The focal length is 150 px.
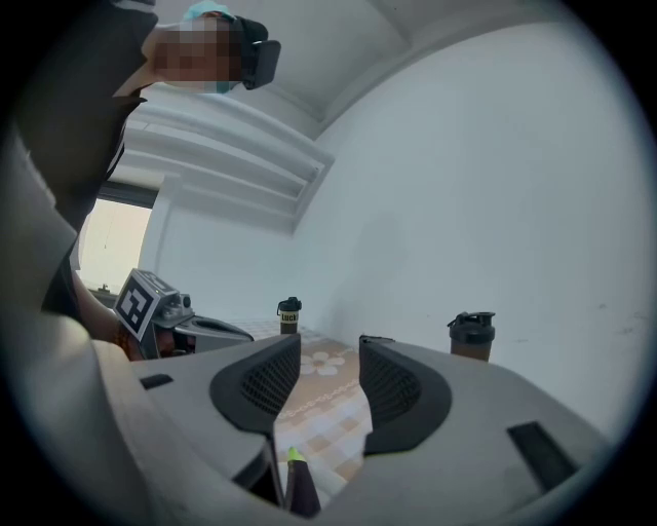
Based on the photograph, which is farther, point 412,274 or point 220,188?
point 220,188

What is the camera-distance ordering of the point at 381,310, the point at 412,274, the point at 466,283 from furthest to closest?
the point at 381,310
the point at 412,274
the point at 466,283

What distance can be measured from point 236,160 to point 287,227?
683 millimetres

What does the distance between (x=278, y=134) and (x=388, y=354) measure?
1.106m

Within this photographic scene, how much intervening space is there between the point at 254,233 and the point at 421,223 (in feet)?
3.604

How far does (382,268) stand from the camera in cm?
60.7

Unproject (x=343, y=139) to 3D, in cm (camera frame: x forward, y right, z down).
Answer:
(93.8, 10.6, -86.5)

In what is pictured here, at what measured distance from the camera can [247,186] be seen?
44.13 inches

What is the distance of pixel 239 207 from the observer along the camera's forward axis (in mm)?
1068

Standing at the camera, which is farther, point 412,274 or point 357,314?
point 357,314

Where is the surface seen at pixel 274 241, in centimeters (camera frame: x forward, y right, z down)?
(121.4, -43.8, -15.1)

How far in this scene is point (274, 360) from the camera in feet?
0.229

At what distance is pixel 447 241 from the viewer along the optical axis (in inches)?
16.92

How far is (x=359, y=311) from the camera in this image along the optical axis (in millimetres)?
660

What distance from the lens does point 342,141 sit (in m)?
0.943

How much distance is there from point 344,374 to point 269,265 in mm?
951

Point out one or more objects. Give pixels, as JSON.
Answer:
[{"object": "eggplant", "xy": [296, 483]}]

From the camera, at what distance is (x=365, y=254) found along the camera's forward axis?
68.2 cm
